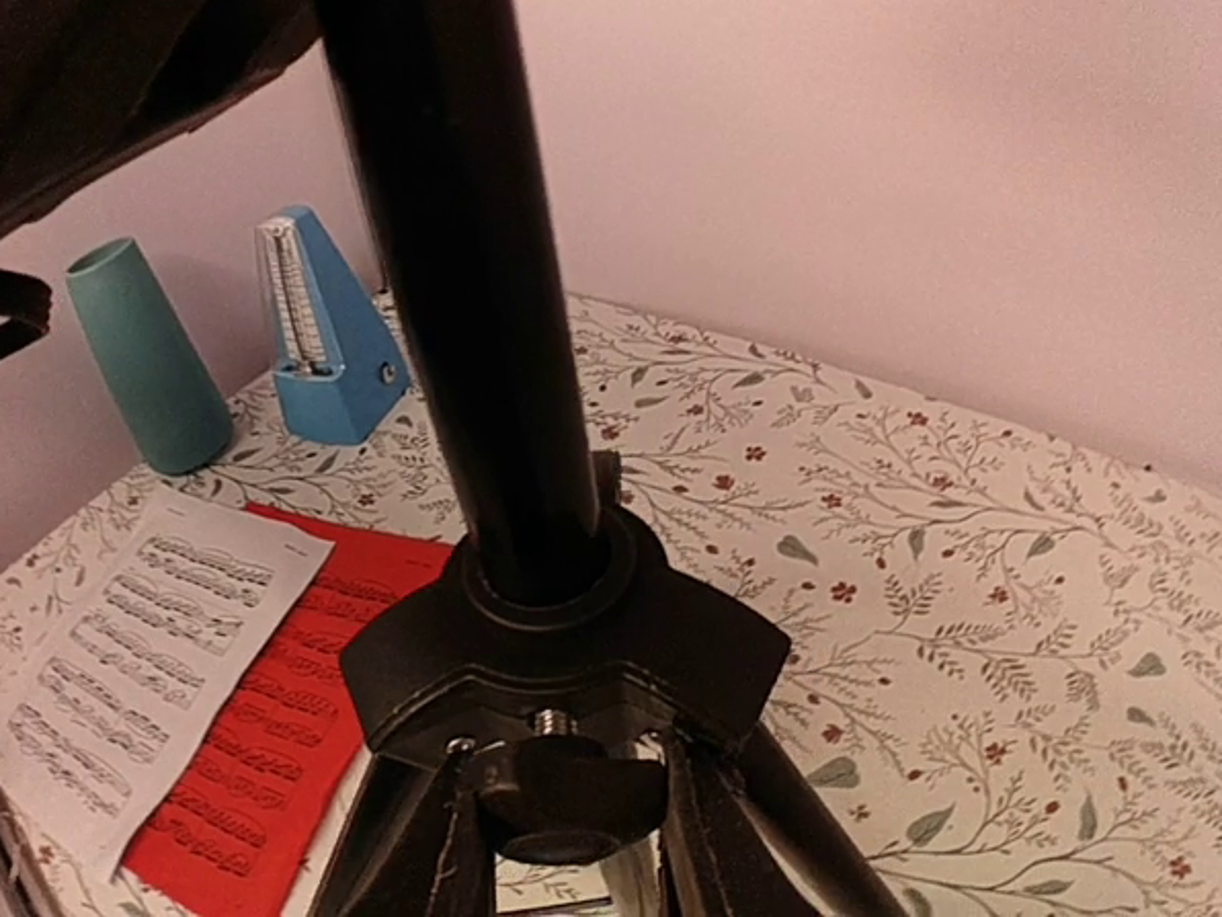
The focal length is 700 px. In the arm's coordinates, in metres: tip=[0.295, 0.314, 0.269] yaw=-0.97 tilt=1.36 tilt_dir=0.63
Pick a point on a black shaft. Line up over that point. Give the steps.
Black shaft: at (417, 19)
Going straight down, the gripper lands at: (577, 779)
Gap right in the image ≈ 0.000 m
Gap up in the image ≈ 0.021 m
Image right, in the arm's axes = (cos(yaw), sin(yaw)) = (cos(-0.97), sin(-0.97)) = (0.565, -0.825)
Image up, in the arm's axes = (-sin(yaw), cos(yaw)) = (0.825, 0.565)
Move = gap right × image right + gap up × image up = 0.000 × (0.565, -0.825) + 0.021 × (0.825, 0.565) = (0.017, 0.012) m
New position = tip + move = (0.295, 0.314) + (0.017, 0.012) = (0.312, 0.326) m
Distance to move = √(0.017² + 0.012²) = 0.021 m
Lined up before the move (within 0.02 m)? 0.021 ≥ 0.02, so no
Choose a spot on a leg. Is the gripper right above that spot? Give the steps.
Leg: at (800, 829)
Going straight down, the gripper lands at: (577, 779)
Gap right in the image ≈ 0.035 m
Gap up in the image ≈ -0.006 m
Image right, in the arm's axes = (cos(yaw), sin(yaw)) = (cos(-0.97), sin(-0.97)) = (0.565, -0.825)
Image up, in the arm's axes = (-sin(yaw), cos(yaw)) = (0.825, 0.565)
Move = gap right × image right + gap up × image up = 0.035 × (0.565, -0.825) + (-0.006) × (0.825, 0.565) = (0.015, -0.032) m
New position = tip + move = (0.295, 0.314) + (0.015, -0.032) = (0.310, 0.282) m
Distance to move = √(0.015² + (-0.032)²) = 0.035 m
Lined up (within 0.02 m)? 0.035 ≥ 0.02, so no
